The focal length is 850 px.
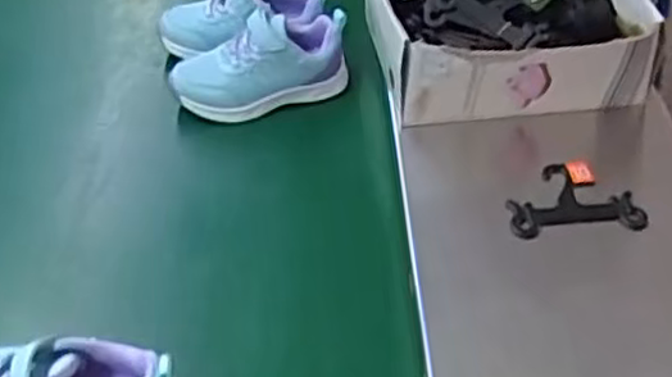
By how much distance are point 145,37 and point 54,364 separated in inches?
17.53

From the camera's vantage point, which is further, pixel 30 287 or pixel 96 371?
pixel 30 287

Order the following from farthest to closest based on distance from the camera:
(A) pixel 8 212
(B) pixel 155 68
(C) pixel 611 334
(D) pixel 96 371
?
1. (B) pixel 155 68
2. (A) pixel 8 212
3. (C) pixel 611 334
4. (D) pixel 96 371

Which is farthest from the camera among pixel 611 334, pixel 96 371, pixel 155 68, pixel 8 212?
pixel 155 68

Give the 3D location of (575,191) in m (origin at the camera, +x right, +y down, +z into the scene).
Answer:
(0.189, 0.001, 0.683)

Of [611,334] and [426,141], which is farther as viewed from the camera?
[426,141]

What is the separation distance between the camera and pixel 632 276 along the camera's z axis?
2.150 feet

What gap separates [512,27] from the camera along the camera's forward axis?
2.343 feet

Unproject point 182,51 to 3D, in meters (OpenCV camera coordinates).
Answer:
(-0.148, -0.132, 0.808)

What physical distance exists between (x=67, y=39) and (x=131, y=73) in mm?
91

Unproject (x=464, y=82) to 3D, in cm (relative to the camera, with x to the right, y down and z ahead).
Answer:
(10.6, -8.8, 69.5)

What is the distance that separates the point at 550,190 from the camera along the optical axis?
67.9 cm

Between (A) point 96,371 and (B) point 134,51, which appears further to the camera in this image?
(B) point 134,51

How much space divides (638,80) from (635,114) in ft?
0.127

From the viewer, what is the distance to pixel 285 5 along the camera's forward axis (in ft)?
2.792

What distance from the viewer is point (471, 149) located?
738 millimetres

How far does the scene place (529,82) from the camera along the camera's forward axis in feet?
2.308

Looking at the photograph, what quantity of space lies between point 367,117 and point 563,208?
21.5 cm

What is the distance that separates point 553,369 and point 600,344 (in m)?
0.040

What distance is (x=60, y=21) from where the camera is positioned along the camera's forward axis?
881 mm

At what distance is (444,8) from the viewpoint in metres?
0.734

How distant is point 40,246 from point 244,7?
286 millimetres

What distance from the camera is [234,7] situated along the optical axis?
31.77 inches
